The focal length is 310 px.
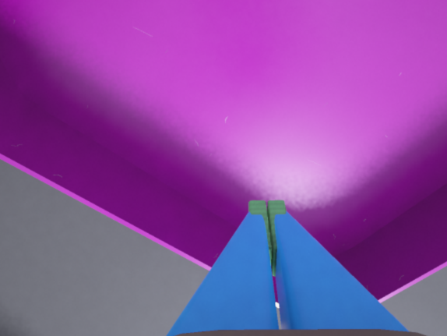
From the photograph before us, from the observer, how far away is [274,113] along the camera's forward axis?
0.629 ft

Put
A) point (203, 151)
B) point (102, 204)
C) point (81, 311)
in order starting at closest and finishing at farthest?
point (102, 204)
point (203, 151)
point (81, 311)

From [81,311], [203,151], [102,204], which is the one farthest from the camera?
[81,311]

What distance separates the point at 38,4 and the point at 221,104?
0.109 metres

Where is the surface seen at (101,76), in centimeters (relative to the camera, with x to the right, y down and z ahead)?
(-7.1, -5.3, 18.6)

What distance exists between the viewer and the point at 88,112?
0.199 meters

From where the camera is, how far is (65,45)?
17.7 cm

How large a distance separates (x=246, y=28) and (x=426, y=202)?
0.561 feet

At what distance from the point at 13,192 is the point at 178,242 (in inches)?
5.57

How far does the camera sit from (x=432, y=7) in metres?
0.156

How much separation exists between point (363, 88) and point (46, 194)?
0.764 feet

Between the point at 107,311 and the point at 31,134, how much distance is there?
0.705 ft

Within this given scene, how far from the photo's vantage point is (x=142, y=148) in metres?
0.211

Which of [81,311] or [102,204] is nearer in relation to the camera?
[102,204]

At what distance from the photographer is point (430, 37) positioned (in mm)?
163

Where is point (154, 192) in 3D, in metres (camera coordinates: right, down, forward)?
(-0.046, 0.016, 0.213)

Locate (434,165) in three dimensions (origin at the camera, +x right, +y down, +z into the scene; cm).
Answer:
(14.0, -0.2, 20.5)

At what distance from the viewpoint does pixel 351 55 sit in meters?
0.170

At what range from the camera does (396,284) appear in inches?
8.01

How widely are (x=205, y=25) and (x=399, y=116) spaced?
0.126 metres

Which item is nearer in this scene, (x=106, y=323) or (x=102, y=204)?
(x=102, y=204)

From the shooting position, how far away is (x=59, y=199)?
24.3 centimetres

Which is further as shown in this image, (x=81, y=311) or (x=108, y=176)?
(x=81, y=311)
